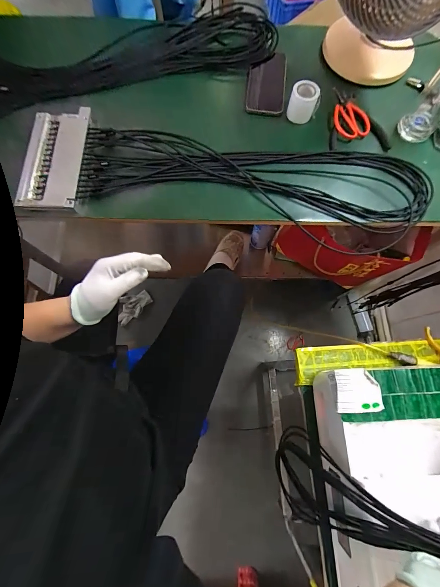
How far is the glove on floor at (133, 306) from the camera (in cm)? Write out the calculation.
Opposite edges: (118, 321), (152, 298)
Real span ≈ 19.1 cm
Apparent span = √((152 - 118)² + (321 - 298)²) = 41 px
Focal length ≈ 270 px
Depth = focal length × real span / apparent span = 270 × 19.1 / 41 = 125.8 cm
